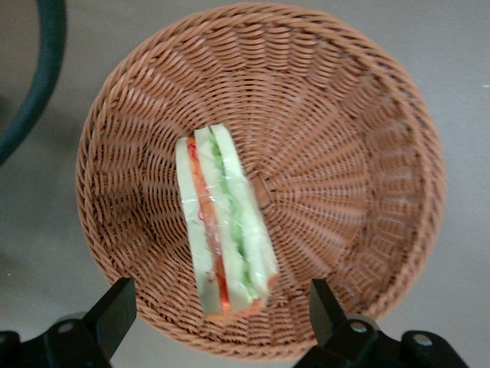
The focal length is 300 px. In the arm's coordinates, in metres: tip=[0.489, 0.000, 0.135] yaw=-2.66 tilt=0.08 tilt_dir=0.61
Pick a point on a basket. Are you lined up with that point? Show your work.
Basket: pixel (360, 137)
Going straight down, the gripper lands at: (229, 267)
Error right in the image ≈ 0.103 m
Error up in the image ≈ 0.077 m
Image right, in the arm's axes = (cos(yaw), sin(yaw)) = (cos(-2.66), sin(-2.66)) = (-0.886, -0.463)
Image up, in the arm's axes = (-sin(yaw), cos(yaw)) = (0.463, -0.886)
Move = error right * image right + error up * image up = 0.103 * (-0.886, -0.463) + 0.077 * (0.463, -0.886) = (-0.056, -0.116) m
Goal = tip + move = (0.489, 0.000) + (-0.056, -0.116) = (0.433, -0.116) m
Length of the move = sqrt((-0.056)^2 + (-0.116)^2) = 0.129 m
Lined up (within 0.02 m)? 0.129 >= 0.02, so no
